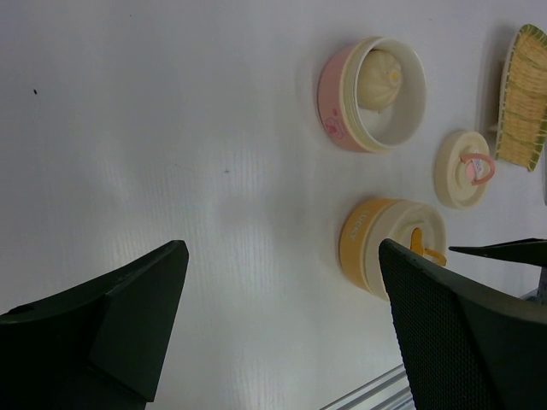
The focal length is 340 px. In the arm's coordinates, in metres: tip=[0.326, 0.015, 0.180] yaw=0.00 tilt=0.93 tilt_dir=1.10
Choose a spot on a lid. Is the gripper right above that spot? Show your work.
Lid: pixel (464, 166)
Where the gripper would land: (184, 215)
Offset right in the image ~ 0.398 m
Offset up in the image ~ 0.049 m
Image right, in the arm's axes = (cos(yaw), sin(yaw)) = (cos(0.00), sin(0.00)) = (1.000, 0.000)
Image up, in the arm's axes = (-sin(yaw), cos(yaw)) = (0.000, 1.000)
Move = offset right * image right + offset up * image up = 0.398 * (1.000, 0.000) + 0.049 * (0.000, 1.000) = (0.398, 0.049) m
New position = tip + move = (0.326, 0.015) + (0.398, 0.049) = (0.724, 0.064) m
Length of the move = sqrt(0.398**2 + 0.049**2) = 0.401 m
Lined up (within 0.02 m)? 0.401 >= 0.02, so no
